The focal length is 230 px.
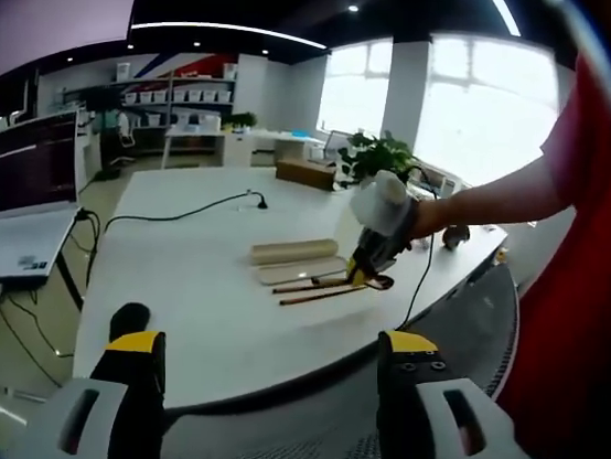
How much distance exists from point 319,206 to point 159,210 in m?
0.612

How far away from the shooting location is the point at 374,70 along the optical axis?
2.961 m

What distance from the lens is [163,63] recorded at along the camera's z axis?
12.651ft

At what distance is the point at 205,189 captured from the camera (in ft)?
2.983

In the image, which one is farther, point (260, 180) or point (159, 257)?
point (260, 180)

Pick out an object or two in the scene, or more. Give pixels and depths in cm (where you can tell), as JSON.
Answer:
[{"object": "laptop", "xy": [20, 215]}, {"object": "potted plant", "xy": [378, 161], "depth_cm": 111.0}, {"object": "chopsticks", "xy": [296, 289], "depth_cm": 48.9}, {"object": "case", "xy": [290, 254], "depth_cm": 57.6}]

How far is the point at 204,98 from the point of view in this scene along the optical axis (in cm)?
448.7

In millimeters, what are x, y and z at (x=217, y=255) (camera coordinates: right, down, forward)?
(-213, 64, 540)

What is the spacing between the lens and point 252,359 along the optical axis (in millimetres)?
321

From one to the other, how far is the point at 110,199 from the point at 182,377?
3253mm

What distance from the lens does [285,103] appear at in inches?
211.21

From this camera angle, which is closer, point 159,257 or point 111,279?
point 111,279

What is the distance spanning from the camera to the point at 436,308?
518 mm

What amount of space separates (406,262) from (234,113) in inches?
216.49

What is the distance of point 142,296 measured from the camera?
0.364 m

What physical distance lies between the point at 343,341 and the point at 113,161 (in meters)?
5.256

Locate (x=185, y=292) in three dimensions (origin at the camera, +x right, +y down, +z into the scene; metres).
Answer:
(-0.235, 0.128, 0.408)

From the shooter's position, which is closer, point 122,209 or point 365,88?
point 122,209
